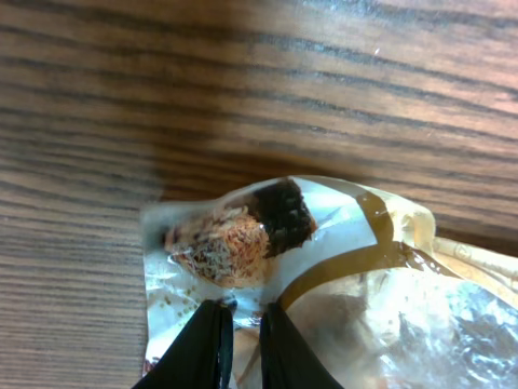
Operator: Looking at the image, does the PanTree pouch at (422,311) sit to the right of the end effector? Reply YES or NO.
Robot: YES
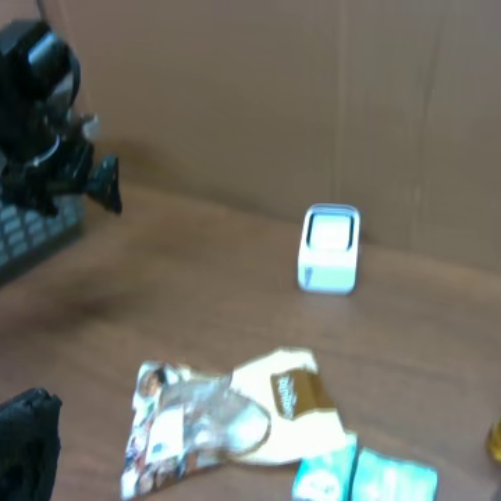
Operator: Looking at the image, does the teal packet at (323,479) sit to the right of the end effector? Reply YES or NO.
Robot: YES
